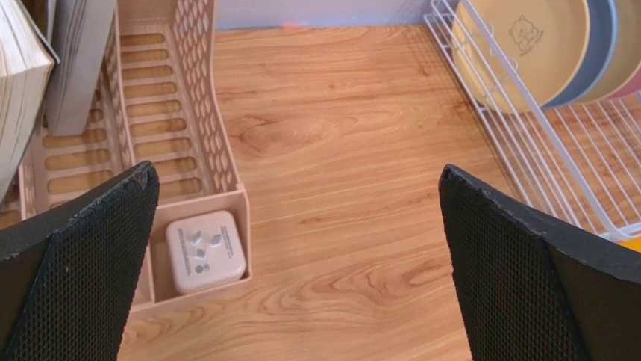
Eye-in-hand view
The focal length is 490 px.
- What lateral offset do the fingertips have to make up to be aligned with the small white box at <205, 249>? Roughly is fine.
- 8 cm to the left.
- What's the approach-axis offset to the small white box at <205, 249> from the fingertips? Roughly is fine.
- Roughly 9 cm.
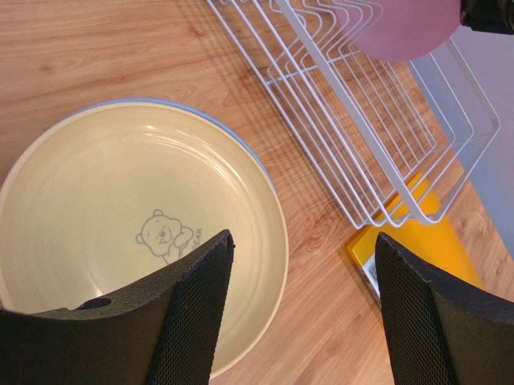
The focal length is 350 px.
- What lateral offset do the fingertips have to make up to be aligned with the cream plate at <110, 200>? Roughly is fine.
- 15 cm to the left.
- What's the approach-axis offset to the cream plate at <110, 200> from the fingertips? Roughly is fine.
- Roughly 8 cm.
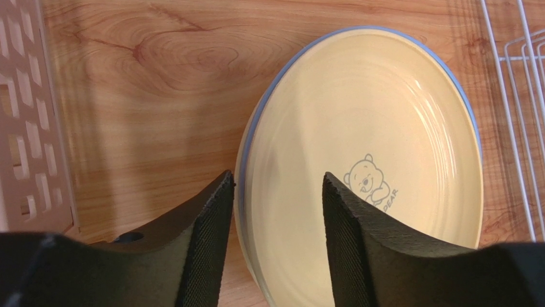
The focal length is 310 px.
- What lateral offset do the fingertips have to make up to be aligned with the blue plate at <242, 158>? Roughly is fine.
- 2 cm to the left.
